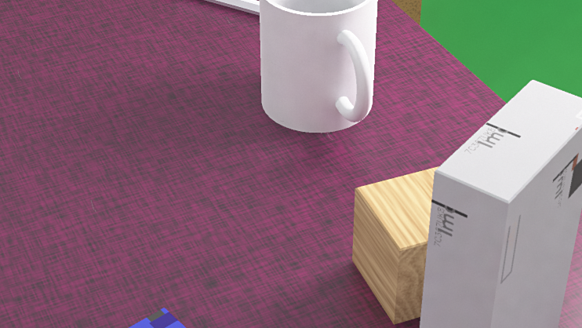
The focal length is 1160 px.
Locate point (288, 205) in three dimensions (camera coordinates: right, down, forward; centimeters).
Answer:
(-0.2, 2.7, 75.3)

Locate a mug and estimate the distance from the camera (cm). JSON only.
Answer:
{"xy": [318, 50], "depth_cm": 77.3}

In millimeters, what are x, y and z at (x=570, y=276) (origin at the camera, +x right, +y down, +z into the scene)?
(168, 68, 700)

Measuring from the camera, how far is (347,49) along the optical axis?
757 millimetres

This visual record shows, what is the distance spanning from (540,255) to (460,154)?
0.255 ft

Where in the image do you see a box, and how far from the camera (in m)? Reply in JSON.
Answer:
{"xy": [506, 235], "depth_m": 0.506}

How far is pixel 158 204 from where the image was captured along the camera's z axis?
2.473ft

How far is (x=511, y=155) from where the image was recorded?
0.517m

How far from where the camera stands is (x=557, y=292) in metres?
0.610

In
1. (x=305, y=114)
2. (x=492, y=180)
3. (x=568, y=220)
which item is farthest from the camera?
(x=305, y=114)

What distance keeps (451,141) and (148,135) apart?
8.29 inches

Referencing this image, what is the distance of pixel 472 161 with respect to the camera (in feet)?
1.686

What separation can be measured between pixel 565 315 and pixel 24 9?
1.681ft

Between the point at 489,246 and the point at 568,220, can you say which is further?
the point at 568,220

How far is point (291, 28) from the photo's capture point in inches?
30.23

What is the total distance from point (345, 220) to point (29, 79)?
0.282m

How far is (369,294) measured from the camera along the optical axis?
68.8 cm

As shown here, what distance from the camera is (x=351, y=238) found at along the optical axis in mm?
727
